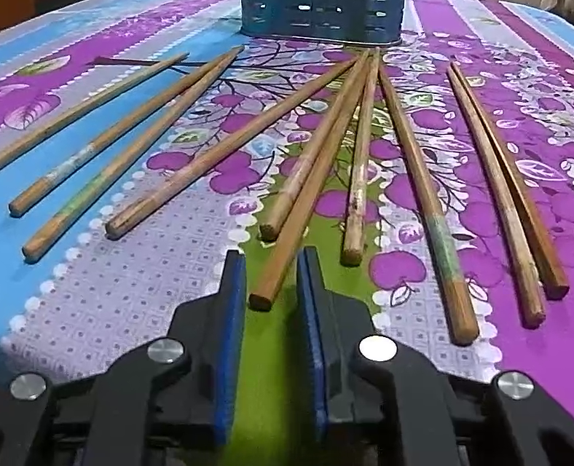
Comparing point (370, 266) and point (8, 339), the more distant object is point (370, 266).
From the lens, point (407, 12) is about 47.7 cm away.
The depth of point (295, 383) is 10.8 cm.
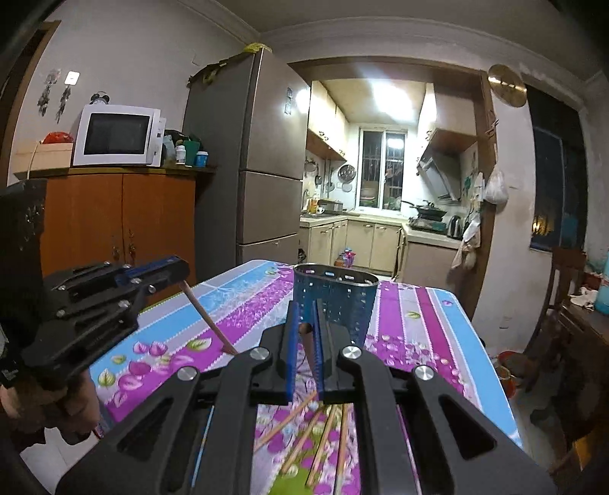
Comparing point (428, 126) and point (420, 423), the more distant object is point (428, 126).
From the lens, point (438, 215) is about 205.9 cm away.
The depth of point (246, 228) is 106.4 cm.
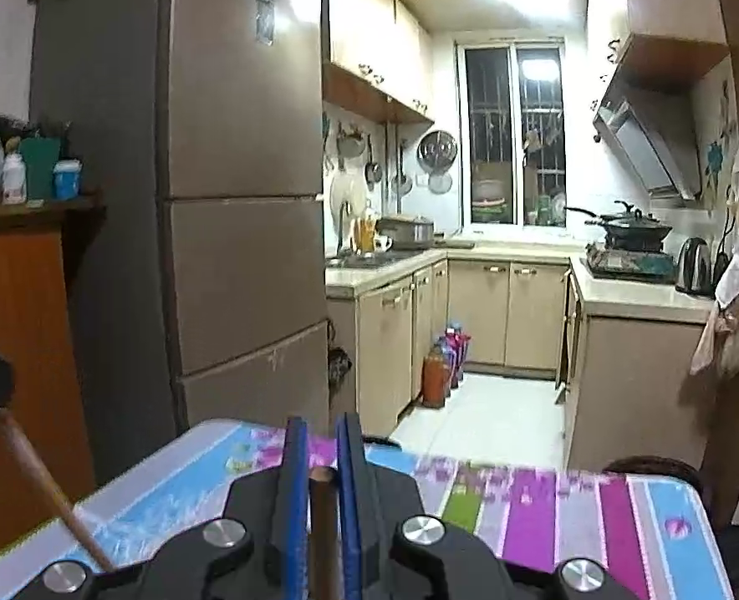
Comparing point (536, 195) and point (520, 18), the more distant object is point (536, 195).
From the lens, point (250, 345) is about 112.6 cm away.
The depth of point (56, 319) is 91.7 cm.
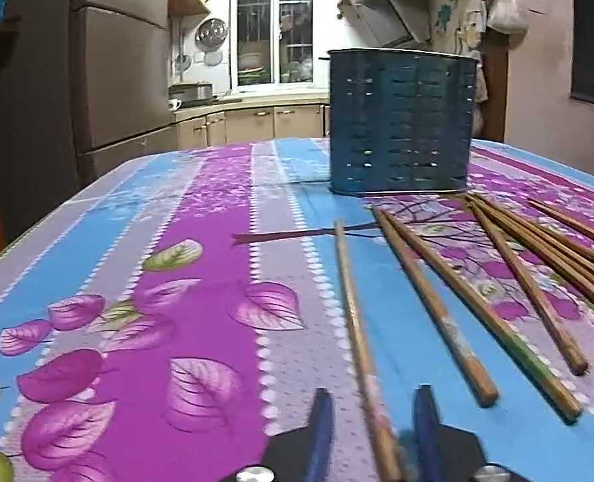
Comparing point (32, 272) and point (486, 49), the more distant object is point (486, 49).
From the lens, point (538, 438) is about 10.5 cm away.
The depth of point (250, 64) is 348.1 cm.
